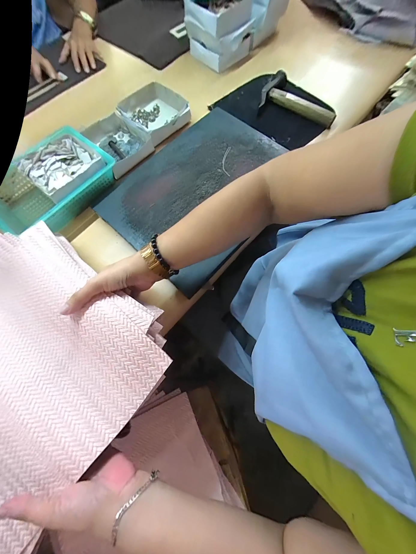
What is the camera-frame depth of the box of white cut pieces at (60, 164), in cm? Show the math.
Opposite edges: (34, 185), (86, 144)
Physical size parallel to the image plane ~ 14.7 cm
Size in the image = sqrt((86 - 34)**2 + (185 - 144)**2) = 66 px
Focal length ~ 200 px
Depth = focal length * physical size / size in the image = 200 * 14.7 / 66 = 44.5 cm
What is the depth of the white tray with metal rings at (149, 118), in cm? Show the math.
Opposite edges: (131, 127), (177, 93)
Physical size parallel to the image plane ~ 14.6 cm
Size in the image = sqrt((177 - 131)**2 + (127 - 93)**2) = 57 px
Depth = focal length * physical size / size in the image = 200 * 14.6 / 57 = 51.2 cm
